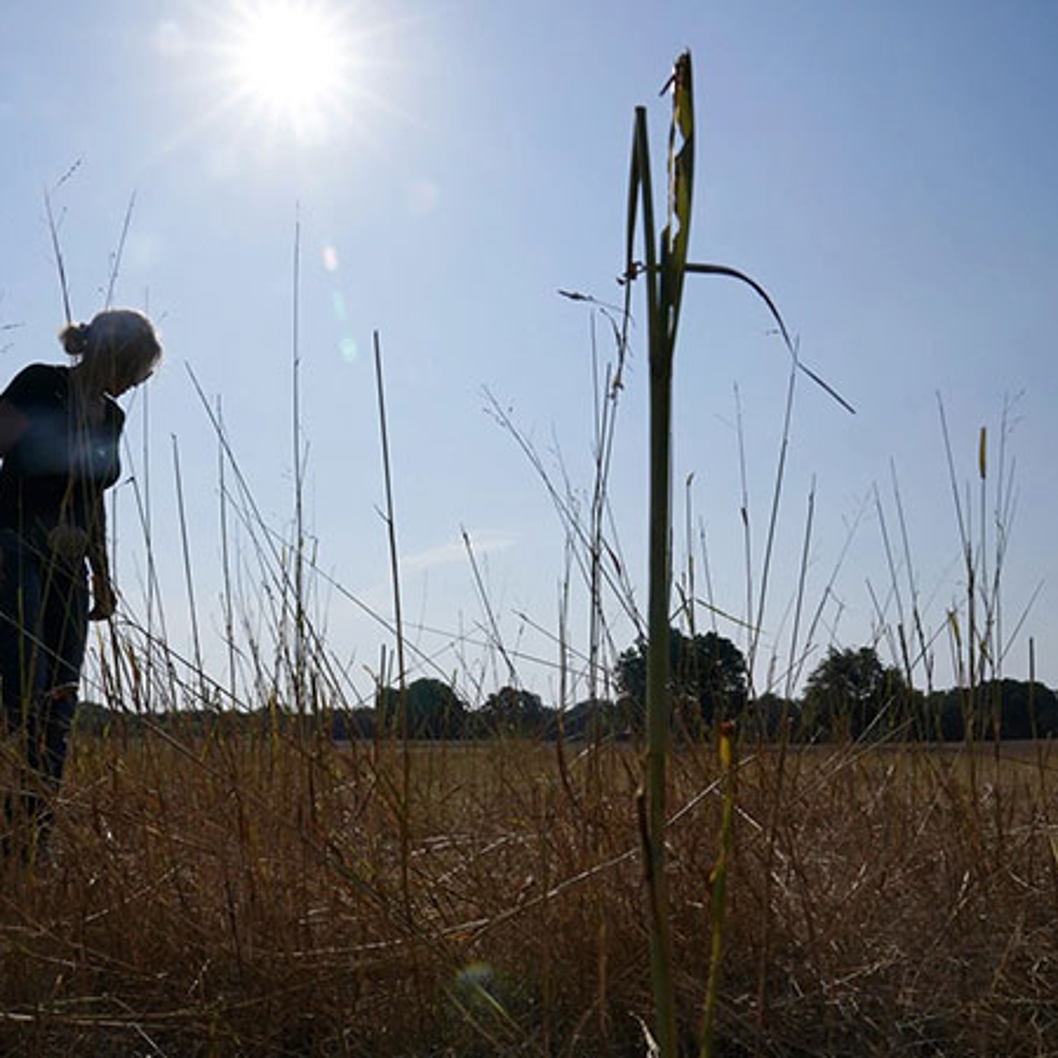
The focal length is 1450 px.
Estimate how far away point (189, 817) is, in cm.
317.6
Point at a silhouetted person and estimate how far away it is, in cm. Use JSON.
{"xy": [34, 572], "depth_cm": 449.3}
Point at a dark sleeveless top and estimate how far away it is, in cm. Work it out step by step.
Location: (55, 454)
Edge pixels: (50, 525), (62, 367)
Span in the image = √((62 - 50)² + (525 - 367)²) = 158 px
Real span ≈ 48.9 cm
Depth = focal length · real span / span in the image = 1450 · 48.9 / 158 = 448.8 cm
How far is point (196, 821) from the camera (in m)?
3.167
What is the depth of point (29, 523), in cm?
452.2
